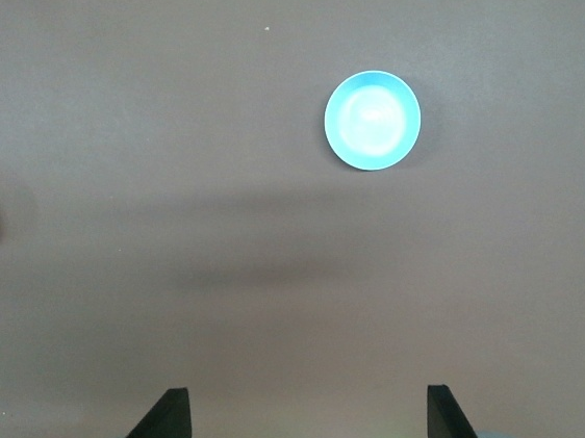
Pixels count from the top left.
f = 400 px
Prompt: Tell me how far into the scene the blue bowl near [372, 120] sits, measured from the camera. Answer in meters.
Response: 0.54 meters

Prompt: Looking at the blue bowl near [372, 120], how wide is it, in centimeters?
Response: 13 centimeters

